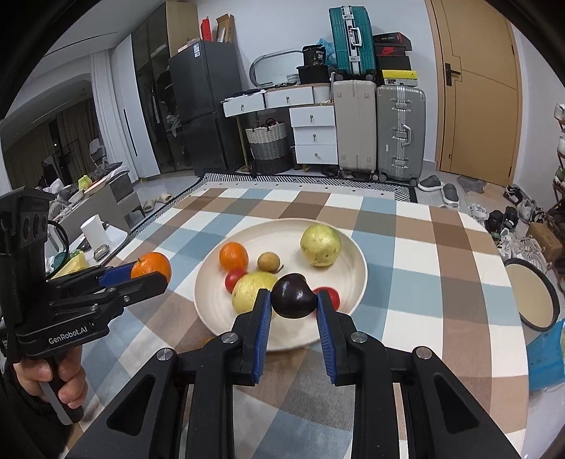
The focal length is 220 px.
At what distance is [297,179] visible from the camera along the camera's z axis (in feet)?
5.747

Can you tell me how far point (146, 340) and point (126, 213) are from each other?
177.0 cm

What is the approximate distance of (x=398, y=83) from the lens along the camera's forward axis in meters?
1.089

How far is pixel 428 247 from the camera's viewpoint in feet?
0.902

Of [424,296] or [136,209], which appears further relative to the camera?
[136,209]

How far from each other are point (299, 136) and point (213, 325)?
173.6 centimetres

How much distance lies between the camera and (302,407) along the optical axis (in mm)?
146

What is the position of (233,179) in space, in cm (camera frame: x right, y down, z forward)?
(-57.2, -62.4, 197.5)

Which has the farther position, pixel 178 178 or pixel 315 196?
pixel 178 178

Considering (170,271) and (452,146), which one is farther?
(452,146)

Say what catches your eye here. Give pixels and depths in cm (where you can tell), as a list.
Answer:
- round tray (530, 293)
- dark plum (294, 296): 11.8 cm
- plate (353, 261): 25.8 cm
- red tomato (234, 279)
- small brown fruit (268, 262): 26.3 cm
- mandarin (151, 267): 16.1 cm

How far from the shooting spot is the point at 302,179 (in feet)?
5.703

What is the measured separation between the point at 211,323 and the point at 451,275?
298 millimetres

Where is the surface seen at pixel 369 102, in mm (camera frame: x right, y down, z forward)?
(539, -994, 1210)

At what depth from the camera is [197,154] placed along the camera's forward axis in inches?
81.10

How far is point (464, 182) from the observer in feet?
4.708

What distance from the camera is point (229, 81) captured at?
1623 millimetres

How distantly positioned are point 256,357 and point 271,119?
204.3cm
